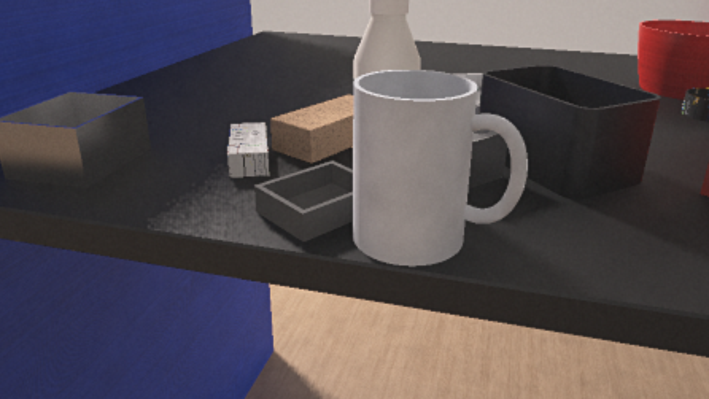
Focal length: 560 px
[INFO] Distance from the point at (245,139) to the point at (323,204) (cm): 15.2 cm
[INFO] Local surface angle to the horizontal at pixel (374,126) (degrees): 90°
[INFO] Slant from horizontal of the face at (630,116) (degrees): 90°
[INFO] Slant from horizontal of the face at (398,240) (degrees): 90°
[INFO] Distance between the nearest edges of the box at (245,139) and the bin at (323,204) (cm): 5.1 cm
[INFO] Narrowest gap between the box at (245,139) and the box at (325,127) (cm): 0.5 cm
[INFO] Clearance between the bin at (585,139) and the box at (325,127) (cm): 9.8 cm
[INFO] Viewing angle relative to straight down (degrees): 64°
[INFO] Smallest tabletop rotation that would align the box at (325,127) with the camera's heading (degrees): 40°
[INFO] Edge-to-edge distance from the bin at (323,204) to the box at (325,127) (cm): 5.1 cm
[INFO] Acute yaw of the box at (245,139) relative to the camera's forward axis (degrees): 10°
